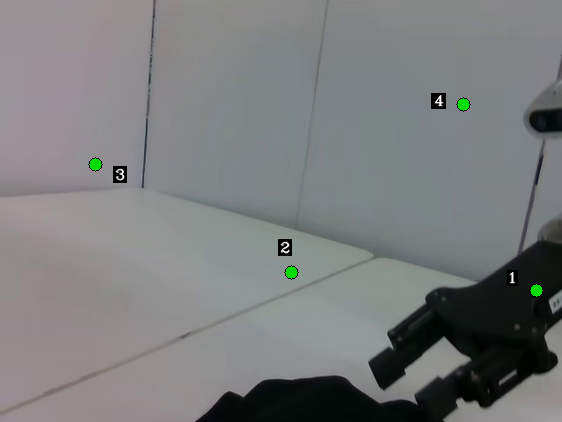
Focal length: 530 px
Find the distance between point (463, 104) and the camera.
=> around 82.9 centimeters
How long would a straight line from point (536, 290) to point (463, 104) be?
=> around 54.2 centimeters
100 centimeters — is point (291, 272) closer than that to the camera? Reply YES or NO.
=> YES
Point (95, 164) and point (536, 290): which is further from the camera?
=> point (95, 164)
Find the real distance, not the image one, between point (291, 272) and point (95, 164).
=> around 56.3 centimeters
